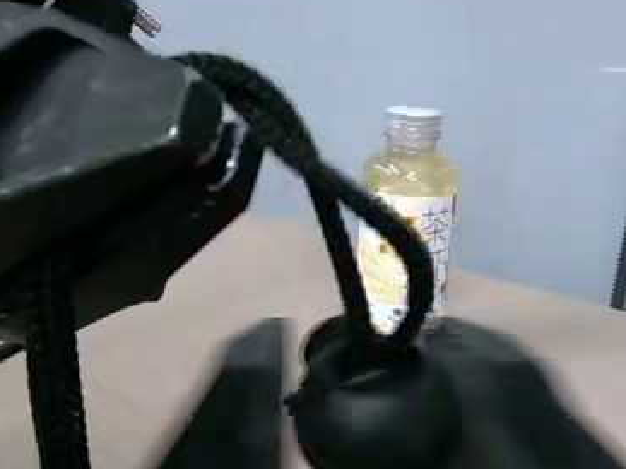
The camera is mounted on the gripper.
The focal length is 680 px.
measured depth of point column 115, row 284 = 3 inches
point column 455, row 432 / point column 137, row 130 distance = 2 inches
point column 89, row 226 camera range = 3 inches
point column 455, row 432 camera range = 3 inches
